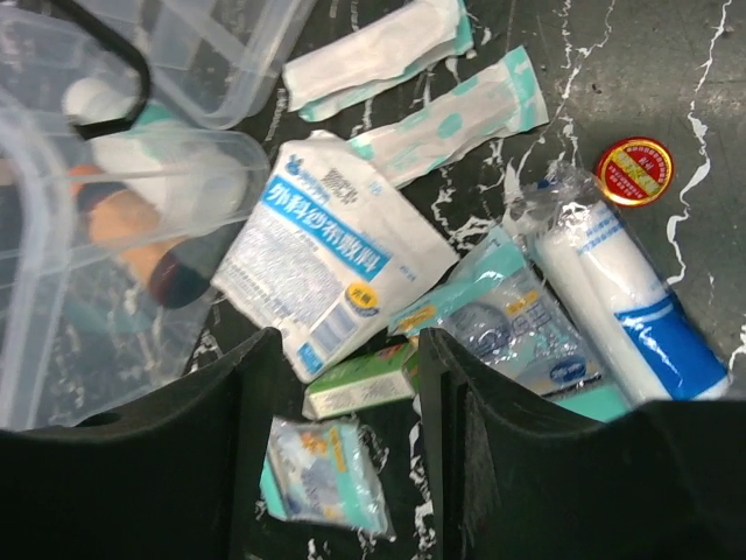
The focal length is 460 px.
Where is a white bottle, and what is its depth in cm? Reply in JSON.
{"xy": [175, 166], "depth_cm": 20.1}
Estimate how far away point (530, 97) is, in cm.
17.8
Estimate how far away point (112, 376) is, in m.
0.265
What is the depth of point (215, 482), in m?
0.081
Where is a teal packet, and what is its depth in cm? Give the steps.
Pixel: (493, 303)
Opposite edges: (447, 283), (548, 395)
Size in pixels = sqrt((548 - 447)**2 + (395 - 283)**2) = 151 px
Real size ~ 6.5 cm
Depth = focal length * real size / size in pixels = 460 * 6.5 / 151 = 19.8 cm
